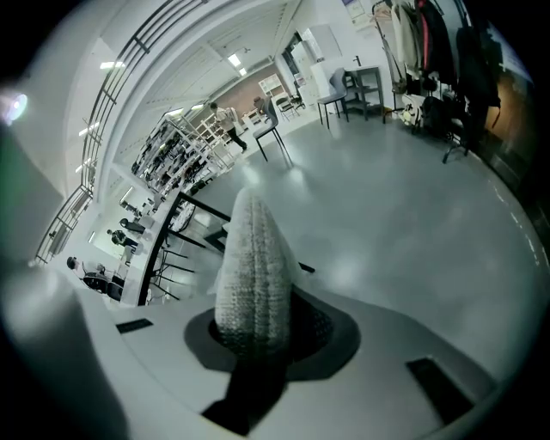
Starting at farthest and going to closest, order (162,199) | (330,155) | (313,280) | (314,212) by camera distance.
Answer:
(162,199) → (330,155) → (314,212) → (313,280)

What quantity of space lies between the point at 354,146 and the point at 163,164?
11.536 feet

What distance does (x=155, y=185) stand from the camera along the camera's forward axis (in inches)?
97.56

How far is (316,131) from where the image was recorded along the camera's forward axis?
197.1 cm

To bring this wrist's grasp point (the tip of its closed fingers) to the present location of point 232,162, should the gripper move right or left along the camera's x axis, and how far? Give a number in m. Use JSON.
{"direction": "left", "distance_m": 1.030}

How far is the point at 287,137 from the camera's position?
2.31 m

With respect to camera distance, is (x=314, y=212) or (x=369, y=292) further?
(x=314, y=212)

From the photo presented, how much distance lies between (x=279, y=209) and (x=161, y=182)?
3.10 meters

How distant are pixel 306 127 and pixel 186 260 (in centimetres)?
312.1

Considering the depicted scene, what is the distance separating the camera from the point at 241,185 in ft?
6.54

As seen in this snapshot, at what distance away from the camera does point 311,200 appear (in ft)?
3.98

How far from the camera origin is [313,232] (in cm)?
102.7

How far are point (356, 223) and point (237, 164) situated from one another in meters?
2.60

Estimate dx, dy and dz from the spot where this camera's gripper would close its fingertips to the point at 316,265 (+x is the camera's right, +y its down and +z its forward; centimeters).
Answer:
(29.6, 26.8, 75.9)

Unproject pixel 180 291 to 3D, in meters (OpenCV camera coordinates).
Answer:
(-1.212, 0.907, 1.314)

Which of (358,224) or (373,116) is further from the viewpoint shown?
(373,116)

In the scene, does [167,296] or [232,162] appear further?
[232,162]

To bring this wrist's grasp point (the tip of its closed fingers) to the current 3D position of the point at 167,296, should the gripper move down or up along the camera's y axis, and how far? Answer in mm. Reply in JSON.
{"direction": "down", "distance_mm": 1033}

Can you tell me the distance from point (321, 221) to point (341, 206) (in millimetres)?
211

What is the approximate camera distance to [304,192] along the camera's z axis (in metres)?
1.31

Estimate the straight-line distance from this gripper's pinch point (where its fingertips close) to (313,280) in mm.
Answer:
839

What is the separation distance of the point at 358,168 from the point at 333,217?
64.2cm

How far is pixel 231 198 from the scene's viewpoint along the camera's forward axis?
6.266 ft

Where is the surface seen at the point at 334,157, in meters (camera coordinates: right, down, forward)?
(0.702, -0.745, 1.382)

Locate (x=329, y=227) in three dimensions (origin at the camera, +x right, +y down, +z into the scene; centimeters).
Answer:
(42.5, 5.4, 98.0)

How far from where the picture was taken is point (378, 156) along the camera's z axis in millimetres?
1071

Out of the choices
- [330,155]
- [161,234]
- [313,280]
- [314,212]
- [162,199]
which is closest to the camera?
[161,234]
